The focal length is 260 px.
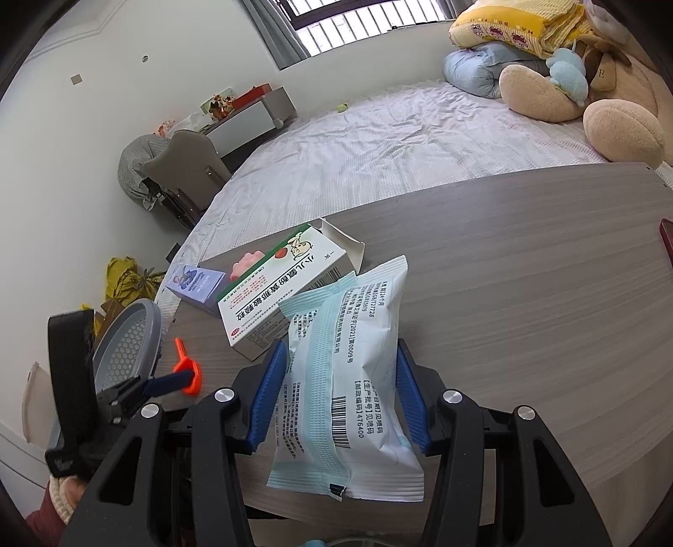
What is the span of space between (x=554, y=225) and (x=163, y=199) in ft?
5.724

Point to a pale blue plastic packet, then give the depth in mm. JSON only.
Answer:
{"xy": [349, 378], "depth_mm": 94}

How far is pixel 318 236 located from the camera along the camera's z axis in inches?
9.43

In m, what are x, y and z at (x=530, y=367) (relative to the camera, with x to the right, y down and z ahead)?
(0.121, 0.050, 0.124)

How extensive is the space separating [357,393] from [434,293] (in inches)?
4.83

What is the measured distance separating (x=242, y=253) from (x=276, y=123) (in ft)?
3.820

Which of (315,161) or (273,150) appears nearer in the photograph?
(315,161)

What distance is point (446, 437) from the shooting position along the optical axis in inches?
2.41

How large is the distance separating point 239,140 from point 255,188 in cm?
71.5

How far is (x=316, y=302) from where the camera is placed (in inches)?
5.40

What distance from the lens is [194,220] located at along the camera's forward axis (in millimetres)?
1442

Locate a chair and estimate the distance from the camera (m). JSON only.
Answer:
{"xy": [185, 168], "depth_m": 1.072}

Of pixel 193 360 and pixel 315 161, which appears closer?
pixel 193 360

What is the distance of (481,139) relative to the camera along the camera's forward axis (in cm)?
48.7

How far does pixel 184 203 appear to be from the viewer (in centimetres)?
126.7

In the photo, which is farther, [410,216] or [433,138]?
[433,138]

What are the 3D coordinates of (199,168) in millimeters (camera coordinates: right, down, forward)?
(-716, -615, 1095)

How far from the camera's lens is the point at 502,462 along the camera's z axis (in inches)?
2.19

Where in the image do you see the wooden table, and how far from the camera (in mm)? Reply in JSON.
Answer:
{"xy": [526, 273], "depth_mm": 162}

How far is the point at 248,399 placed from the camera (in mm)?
78
